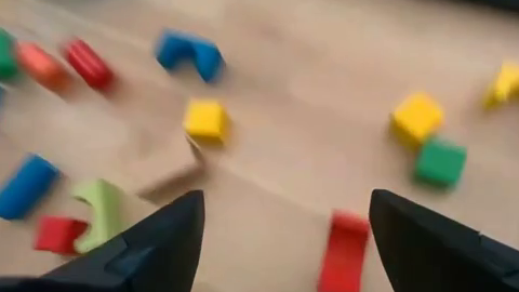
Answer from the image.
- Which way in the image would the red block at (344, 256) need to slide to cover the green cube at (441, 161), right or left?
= right
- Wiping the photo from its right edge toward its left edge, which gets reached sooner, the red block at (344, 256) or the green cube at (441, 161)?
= the green cube
